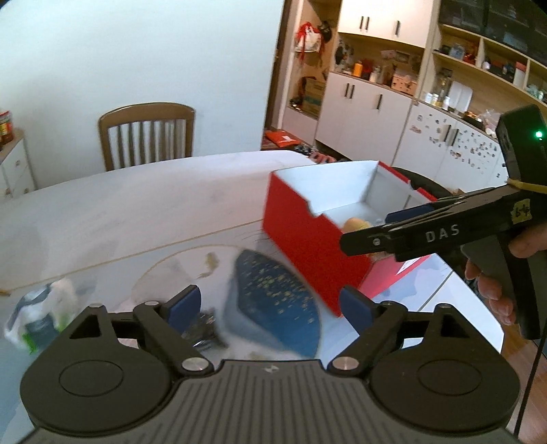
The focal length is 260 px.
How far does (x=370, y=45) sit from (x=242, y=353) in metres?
2.920

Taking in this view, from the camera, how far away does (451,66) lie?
1.434 metres

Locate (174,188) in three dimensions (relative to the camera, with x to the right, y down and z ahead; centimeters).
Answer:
(-20.2, -8.4, 50.8)

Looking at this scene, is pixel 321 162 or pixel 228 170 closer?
pixel 228 170

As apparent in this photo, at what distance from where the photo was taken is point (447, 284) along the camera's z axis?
0.400 m

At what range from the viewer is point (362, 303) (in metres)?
0.108

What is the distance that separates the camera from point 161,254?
0.363 meters

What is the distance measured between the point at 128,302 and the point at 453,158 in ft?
6.877

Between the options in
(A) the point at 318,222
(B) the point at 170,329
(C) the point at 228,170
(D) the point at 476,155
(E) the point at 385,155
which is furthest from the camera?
(E) the point at 385,155

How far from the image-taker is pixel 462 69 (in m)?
1.353

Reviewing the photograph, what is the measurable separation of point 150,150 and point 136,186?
0.759 m

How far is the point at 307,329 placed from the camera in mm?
305

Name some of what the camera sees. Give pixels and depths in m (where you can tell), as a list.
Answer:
- crumpled white-green packet (41, 314)
- red box (308, 249): 0.349 m
- desk (137, 212): 0.431 m
- blue speckled pouch (277, 304): 0.329 m

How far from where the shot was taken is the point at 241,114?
1309 millimetres

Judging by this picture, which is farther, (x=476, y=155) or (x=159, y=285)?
(x=476, y=155)

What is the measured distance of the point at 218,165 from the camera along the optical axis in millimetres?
615

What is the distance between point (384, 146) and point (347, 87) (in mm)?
713

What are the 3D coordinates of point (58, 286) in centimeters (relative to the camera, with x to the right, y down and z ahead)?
(-24.4, 6.7, 21.2)
